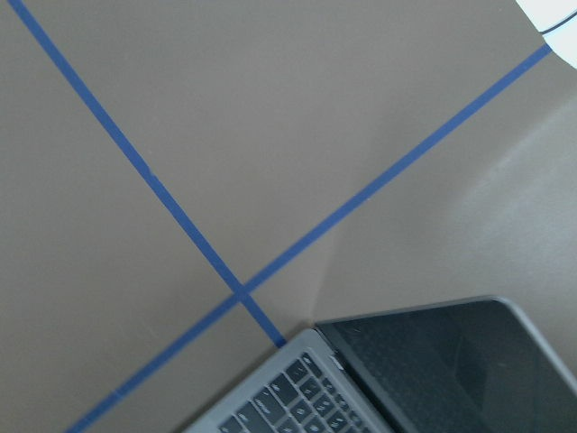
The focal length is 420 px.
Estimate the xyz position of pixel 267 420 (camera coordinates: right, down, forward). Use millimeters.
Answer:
(-18, 176, 364)

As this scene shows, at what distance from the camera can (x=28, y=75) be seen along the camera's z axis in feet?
1.224

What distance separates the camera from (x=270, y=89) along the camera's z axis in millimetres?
393

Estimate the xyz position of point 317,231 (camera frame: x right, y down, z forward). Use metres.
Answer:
(0.027, 0.012, 0.388)

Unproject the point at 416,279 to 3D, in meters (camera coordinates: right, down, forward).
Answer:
(0.120, 0.057, 0.393)

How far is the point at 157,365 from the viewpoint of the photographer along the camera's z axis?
0.366 m

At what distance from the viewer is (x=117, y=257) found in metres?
0.370

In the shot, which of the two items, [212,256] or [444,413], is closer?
[444,413]

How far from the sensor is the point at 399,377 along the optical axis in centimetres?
31.8

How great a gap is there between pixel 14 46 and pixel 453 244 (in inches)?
17.38

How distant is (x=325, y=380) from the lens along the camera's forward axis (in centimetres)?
37.2

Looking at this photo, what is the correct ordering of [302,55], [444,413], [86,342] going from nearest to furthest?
[444,413]
[86,342]
[302,55]

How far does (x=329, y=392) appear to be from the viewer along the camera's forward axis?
371 millimetres

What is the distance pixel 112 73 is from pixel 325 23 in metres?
0.205

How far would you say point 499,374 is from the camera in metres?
0.220

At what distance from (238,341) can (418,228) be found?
19.7 cm

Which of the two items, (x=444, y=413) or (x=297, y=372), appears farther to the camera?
(x=297, y=372)

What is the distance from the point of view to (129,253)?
37.1cm

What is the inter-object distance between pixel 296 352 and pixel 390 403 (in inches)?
3.77

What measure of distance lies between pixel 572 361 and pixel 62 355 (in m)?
0.472

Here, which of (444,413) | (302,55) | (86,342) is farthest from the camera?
(302,55)

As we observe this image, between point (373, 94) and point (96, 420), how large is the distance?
0.386 meters
